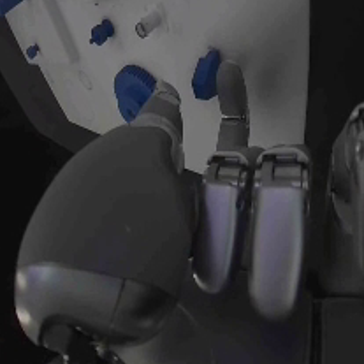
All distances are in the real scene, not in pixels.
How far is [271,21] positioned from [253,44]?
0.016m

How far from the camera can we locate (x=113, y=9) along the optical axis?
0.493 ft

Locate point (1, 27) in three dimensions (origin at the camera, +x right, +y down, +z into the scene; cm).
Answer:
(-34.3, -21.3, 32.5)

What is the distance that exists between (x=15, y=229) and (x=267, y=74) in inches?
57.82

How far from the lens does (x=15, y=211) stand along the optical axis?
1.152m

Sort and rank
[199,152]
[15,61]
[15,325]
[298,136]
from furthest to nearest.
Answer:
[15,325]
[15,61]
[199,152]
[298,136]

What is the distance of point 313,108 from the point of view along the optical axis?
0.129 m

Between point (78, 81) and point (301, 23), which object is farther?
point (78, 81)

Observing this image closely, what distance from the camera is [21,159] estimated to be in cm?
112.5

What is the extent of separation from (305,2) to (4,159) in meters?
1.401

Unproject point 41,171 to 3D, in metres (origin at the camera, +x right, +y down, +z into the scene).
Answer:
(-0.788, -0.022, 1.206)

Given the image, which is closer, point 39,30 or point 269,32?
point 269,32

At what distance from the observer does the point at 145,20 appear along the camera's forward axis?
5.07 inches

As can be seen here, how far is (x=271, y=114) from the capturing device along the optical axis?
14.1 cm

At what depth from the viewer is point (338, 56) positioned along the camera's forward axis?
0.101m

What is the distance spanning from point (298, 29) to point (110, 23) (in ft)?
0.447

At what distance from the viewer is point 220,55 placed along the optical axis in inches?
5.17
